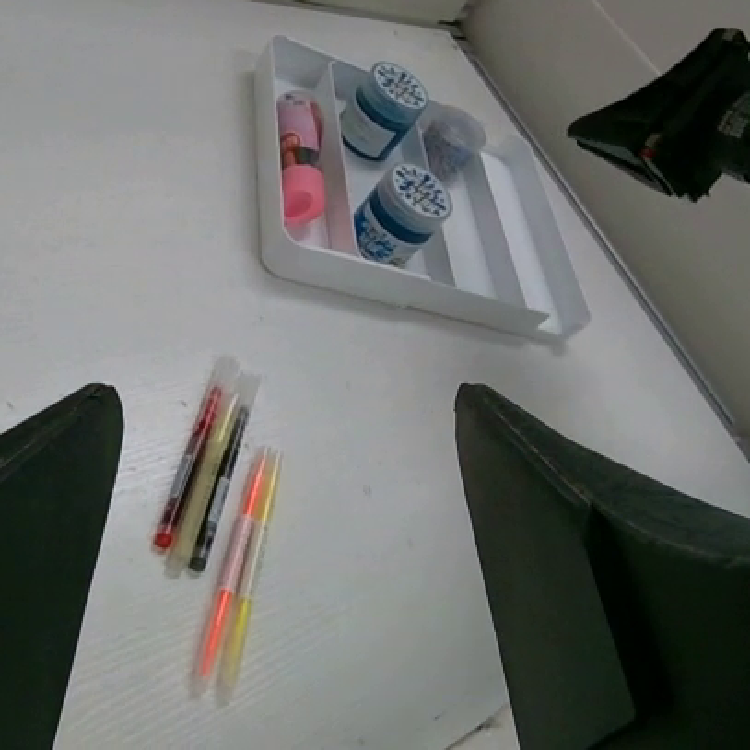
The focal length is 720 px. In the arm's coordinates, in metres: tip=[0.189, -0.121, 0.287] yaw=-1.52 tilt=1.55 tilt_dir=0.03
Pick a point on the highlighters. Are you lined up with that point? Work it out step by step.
Highlighters: pixel (231, 570)
Where the gripper would land if lowered vertically: (47, 666)
Offset right in the picture ≈ 0.092 m
Offset up in the picture ≈ 0.060 m
Picture right, in the arm's axes = (cos(yaw), sin(yaw)) = (cos(-1.52), sin(-1.52)) = (0.051, -0.999)
Picture up, in the arm's axes = (-sin(yaw), cos(yaw)) = (0.999, 0.051)
Move = offset right · picture right + offset up · picture up = 0.092 · (0.051, -0.999) + 0.060 · (0.999, 0.051) = (0.065, -0.089) m
Target = tip + move = (0.189, -0.121) + (0.065, -0.089) = (0.254, -0.210) m
Length of the move = √(0.065² + (-0.089)²) = 0.110 m
Lined up (within 0.02 m)? 0.110 ≥ 0.02, so no
